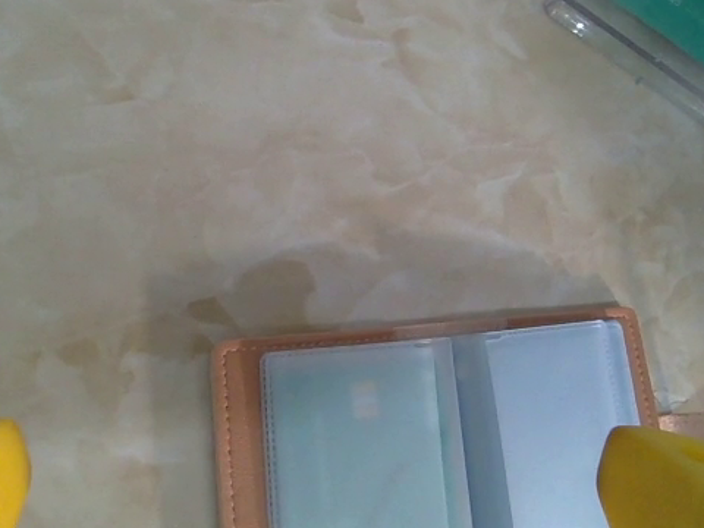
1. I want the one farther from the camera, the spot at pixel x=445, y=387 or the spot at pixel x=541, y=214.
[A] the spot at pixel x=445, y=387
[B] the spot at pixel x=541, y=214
B
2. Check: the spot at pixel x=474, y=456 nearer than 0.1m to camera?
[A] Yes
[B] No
B
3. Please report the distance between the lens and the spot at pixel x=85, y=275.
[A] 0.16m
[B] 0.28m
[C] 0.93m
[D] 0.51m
A
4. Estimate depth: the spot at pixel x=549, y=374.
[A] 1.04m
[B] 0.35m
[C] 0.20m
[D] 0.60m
C
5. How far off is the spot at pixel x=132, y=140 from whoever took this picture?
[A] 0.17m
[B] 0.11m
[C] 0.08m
A
